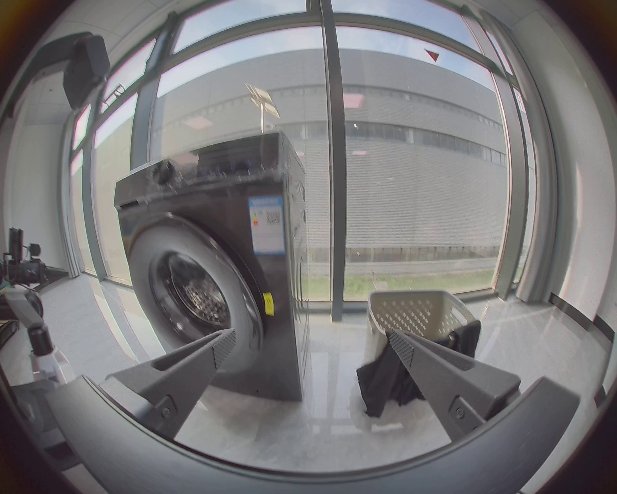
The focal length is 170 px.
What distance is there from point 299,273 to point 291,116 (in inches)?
34.91

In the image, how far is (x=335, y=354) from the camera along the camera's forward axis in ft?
2.349

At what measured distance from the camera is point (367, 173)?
0.861 metres

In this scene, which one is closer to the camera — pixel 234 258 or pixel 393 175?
pixel 234 258

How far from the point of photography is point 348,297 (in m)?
1.080

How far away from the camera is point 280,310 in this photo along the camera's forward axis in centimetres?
36.1

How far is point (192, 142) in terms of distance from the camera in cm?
85.8

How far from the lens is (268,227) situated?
1.018 ft

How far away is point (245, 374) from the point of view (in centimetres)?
44.8

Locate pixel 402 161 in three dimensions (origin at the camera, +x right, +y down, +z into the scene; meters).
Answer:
(0.537, -0.496, 0.819)

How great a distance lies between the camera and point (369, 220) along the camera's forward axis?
93.3cm

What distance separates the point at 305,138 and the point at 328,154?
161 millimetres

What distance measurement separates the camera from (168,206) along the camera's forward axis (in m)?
0.309

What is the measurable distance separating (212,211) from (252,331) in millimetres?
265

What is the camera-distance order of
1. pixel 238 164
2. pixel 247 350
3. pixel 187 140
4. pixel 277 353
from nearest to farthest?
pixel 238 164, pixel 247 350, pixel 277 353, pixel 187 140

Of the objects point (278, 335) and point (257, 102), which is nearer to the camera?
point (278, 335)

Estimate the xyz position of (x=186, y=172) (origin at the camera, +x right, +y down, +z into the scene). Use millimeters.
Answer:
(-257, -157, 285)

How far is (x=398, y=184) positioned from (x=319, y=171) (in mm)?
466

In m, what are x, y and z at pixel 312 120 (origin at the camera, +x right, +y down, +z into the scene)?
(0.022, -0.706, 0.790)

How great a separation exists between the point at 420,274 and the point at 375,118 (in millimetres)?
1019

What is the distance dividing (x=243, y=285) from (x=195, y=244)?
0.128 m

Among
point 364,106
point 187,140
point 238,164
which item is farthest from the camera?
point 187,140

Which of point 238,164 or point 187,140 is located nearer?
point 238,164
